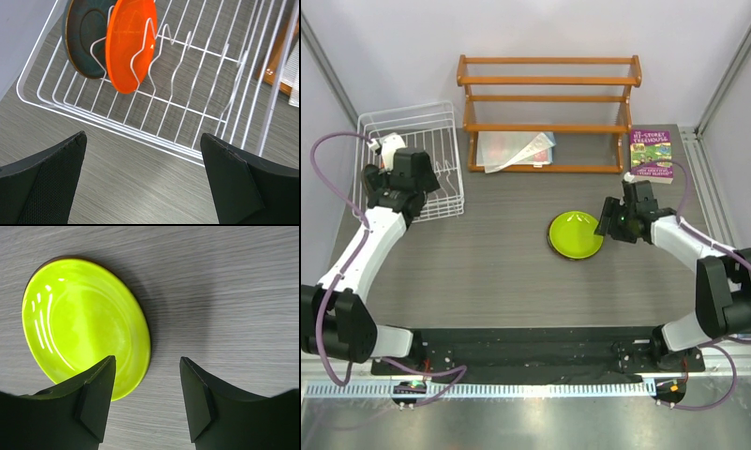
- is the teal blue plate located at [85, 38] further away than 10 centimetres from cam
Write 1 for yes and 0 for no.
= 1
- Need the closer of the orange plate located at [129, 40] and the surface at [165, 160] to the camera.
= orange plate located at [129, 40]
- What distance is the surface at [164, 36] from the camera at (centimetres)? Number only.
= 35.4
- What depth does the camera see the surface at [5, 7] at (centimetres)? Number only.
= 29.2
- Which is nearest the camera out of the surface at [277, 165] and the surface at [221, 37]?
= surface at [277, 165]
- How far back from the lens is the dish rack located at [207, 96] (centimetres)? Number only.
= 34.6
